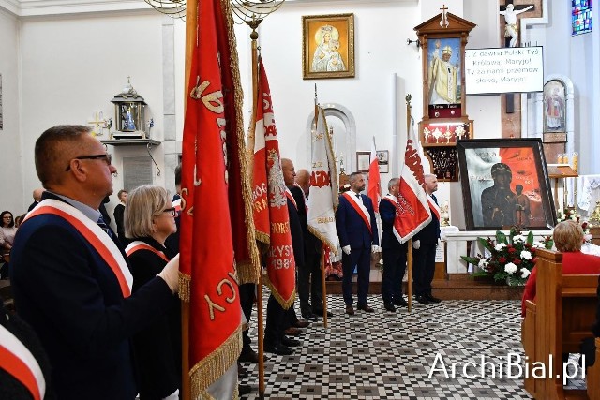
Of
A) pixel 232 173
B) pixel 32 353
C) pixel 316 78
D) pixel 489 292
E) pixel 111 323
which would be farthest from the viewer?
pixel 316 78

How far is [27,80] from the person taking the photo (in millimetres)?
10266

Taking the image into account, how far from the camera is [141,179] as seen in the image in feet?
32.6

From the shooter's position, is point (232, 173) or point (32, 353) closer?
point (32, 353)

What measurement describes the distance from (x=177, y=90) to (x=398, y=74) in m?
4.67

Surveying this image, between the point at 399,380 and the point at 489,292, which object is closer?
the point at 399,380

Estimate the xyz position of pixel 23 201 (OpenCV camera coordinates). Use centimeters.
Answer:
(-601, 4, 1027)

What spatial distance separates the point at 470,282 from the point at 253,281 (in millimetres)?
5275

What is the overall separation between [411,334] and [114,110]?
26.0 ft

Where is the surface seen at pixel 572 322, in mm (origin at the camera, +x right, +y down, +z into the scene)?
(1807, 815, 3133)

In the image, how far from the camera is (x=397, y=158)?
9.65 m

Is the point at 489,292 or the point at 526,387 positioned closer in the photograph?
the point at 526,387

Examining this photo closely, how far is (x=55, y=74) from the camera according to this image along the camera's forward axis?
1021 cm

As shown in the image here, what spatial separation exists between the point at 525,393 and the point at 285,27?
8.46 m

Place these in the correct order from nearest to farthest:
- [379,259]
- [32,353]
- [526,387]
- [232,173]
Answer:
1. [32,353]
2. [232,173]
3. [526,387]
4. [379,259]

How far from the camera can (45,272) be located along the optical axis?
4.34ft

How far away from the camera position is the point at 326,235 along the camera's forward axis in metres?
5.26

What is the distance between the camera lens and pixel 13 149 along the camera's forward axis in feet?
33.0

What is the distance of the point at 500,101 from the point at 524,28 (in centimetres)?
364

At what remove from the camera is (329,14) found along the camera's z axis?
9.84 metres

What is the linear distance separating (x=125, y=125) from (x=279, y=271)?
7.42 meters

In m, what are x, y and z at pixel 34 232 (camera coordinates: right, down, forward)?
(-0.77, 0.10, 1.37)

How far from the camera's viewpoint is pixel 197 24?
1.87 m
